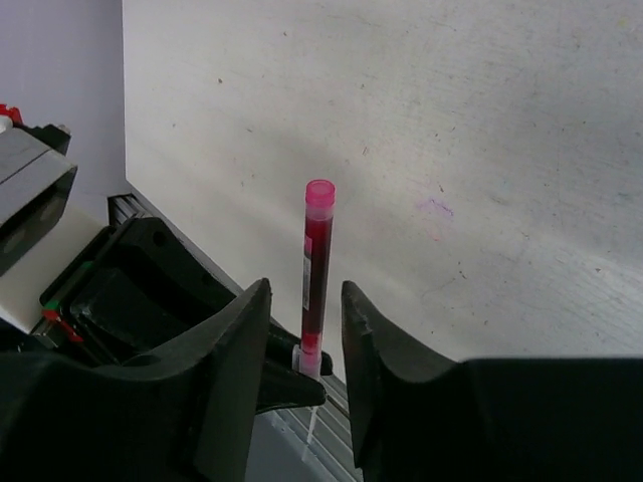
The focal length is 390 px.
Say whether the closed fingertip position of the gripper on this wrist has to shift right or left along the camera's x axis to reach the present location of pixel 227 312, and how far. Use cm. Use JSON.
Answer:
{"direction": "left", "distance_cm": 2.0}

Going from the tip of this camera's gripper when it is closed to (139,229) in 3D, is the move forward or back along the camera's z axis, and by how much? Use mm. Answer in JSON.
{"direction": "forward", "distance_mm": 32}

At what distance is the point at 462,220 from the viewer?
9.73 inches

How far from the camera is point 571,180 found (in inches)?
7.91

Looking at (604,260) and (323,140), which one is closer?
(604,260)

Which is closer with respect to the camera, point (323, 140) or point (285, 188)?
point (323, 140)

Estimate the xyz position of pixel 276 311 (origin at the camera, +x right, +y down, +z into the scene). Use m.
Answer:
(-0.047, 0.068, 0.412)

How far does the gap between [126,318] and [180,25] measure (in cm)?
39.5

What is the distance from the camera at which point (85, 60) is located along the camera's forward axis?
1.859 feet

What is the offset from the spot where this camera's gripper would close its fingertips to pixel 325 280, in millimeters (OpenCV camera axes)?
(7, -4, -2)

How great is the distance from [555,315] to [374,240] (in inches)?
5.12

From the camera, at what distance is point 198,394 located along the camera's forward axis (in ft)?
0.224

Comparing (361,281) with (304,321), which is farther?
(361,281)

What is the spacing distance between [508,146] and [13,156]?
227mm

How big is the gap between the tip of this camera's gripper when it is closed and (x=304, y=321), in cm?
2.4

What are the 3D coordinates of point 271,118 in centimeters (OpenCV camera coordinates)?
(-4.5, -11.6, 35.6)

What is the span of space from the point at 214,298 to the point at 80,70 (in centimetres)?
55.5

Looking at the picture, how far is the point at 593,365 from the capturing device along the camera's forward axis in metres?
0.035

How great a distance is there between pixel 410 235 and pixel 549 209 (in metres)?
0.090

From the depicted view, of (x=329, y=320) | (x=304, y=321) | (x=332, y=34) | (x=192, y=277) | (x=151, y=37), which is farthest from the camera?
(x=151, y=37)

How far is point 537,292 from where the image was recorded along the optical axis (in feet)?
0.735

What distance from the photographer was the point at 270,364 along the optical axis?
18.9cm

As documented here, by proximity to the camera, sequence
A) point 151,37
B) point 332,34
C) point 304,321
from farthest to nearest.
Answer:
1. point 151,37
2. point 332,34
3. point 304,321

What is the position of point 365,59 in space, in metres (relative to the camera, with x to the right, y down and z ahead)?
(0.030, -0.131, 0.273)

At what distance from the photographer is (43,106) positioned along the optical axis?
55.8cm

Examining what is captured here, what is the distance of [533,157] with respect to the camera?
211mm

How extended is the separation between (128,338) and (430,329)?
0.656ft
